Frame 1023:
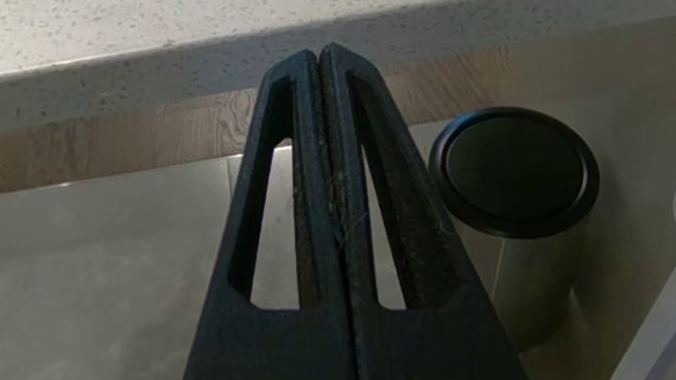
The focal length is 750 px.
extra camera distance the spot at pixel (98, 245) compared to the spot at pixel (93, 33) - 34.5 inches
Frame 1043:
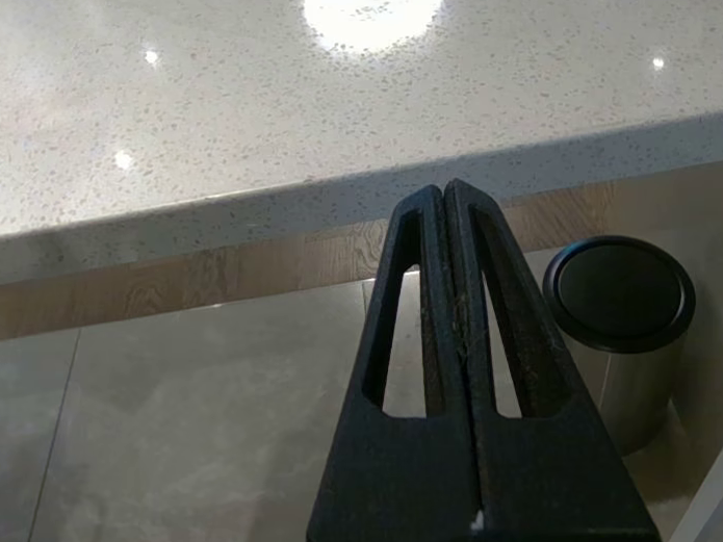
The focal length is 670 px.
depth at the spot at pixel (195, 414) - 47.8 inches
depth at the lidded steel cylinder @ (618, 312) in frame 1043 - 34.4 inches
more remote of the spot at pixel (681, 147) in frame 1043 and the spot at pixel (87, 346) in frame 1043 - The spot at pixel (87, 346) in frame 1043
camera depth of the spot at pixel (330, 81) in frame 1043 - 16.2 inches
